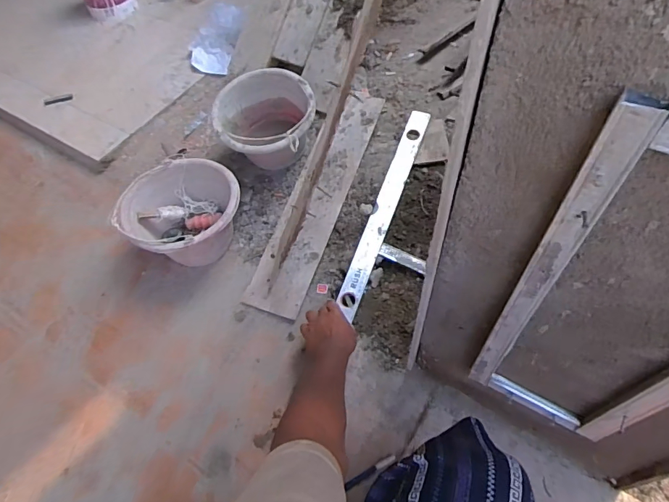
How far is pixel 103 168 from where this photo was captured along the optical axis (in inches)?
47.20

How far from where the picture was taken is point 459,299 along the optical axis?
23.49 inches

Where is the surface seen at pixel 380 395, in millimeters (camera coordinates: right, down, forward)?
(90, 284, 852)

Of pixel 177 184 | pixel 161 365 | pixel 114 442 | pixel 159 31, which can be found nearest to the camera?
pixel 114 442

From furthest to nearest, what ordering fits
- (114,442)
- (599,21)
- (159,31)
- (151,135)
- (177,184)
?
(159,31) → (151,135) → (177,184) → (114,442) → (599,21)

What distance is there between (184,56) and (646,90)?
4.628 ft

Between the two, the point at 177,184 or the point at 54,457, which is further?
the point at 177,184

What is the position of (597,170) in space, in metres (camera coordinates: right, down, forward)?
(0.200, -0.061, 0.331)

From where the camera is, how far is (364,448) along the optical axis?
0.81 metres

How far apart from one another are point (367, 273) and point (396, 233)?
0.443 ft

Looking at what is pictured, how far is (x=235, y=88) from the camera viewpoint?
3.506 ft

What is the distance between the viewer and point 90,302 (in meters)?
1.04

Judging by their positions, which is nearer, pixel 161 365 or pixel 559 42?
pixel 559 42

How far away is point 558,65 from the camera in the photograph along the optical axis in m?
0.31

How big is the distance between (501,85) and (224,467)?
0.78 m

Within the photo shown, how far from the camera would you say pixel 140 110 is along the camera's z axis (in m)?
1.29

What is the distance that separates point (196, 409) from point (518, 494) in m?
0.64

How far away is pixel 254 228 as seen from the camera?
1088mm

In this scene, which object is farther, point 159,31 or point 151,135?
point 159,31

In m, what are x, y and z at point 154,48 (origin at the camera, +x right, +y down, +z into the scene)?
(-0.571, -0.641, 1.378)

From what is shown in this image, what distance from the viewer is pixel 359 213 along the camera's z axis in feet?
3.34

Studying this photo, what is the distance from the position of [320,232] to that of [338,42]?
1.743ft

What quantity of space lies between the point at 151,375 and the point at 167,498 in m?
0.24
